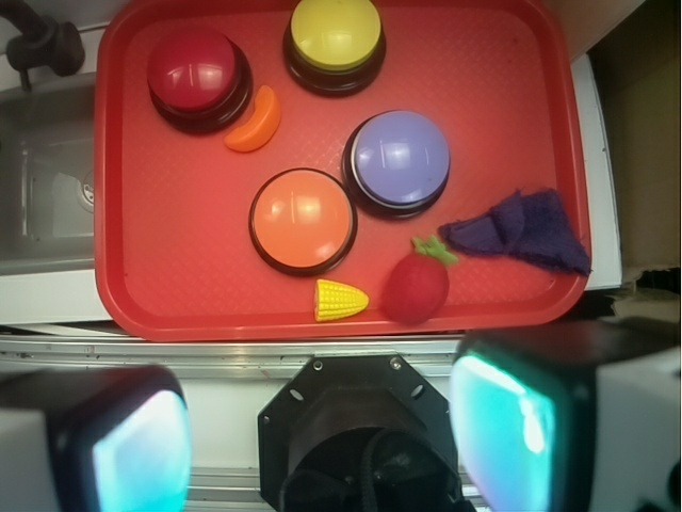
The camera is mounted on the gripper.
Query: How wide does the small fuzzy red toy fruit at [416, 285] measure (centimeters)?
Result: 4.5
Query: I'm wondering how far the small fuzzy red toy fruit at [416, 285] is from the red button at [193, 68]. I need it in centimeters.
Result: 23.4
